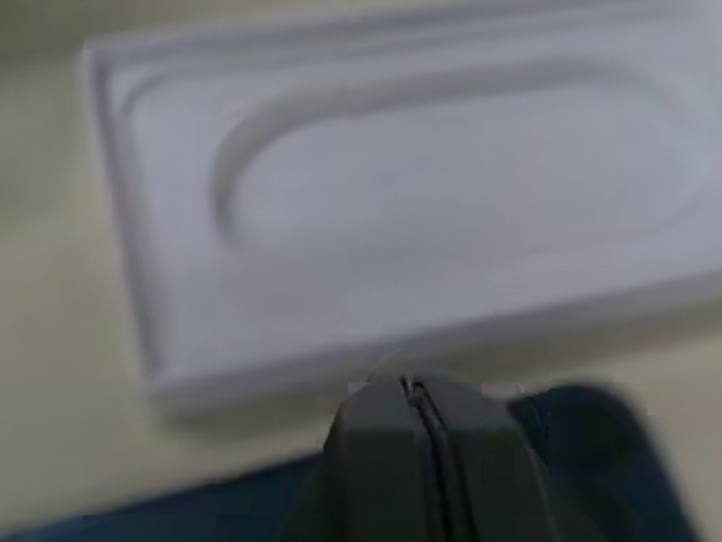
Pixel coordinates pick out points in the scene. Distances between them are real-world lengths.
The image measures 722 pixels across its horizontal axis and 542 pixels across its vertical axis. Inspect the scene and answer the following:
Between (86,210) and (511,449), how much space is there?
145 millimetres

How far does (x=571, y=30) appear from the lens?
22.8 centimetres

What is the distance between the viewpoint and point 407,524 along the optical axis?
6.3 centimetres

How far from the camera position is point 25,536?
147 mm

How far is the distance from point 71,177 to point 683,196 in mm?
145

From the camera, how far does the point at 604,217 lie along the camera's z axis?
0.19 m

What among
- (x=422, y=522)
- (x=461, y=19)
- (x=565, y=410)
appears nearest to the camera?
(x=422, y=522)

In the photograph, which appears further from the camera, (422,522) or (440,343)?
(440,343)

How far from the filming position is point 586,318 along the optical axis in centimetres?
17.8

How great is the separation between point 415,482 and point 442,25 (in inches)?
7.10

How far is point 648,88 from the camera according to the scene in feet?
0.71

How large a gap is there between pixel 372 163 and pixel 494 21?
2.36 inches

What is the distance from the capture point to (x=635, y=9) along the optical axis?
9.21 inches

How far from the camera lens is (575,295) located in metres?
0.18

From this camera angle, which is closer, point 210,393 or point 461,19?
point 210,393

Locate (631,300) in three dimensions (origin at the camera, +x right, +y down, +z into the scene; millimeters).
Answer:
(59, 7, 181)

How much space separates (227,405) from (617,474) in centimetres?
7.9

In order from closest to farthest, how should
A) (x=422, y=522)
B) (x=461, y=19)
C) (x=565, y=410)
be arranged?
1. (x=422, y=522)
2. (x=565, y=410)
3. (x=461, y=19)

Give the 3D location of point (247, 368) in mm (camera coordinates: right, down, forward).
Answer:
(-24, 21, 171)

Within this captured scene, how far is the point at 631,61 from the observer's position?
222 millimetres

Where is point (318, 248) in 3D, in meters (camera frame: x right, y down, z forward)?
(-0.010, -0.005, 0.187)
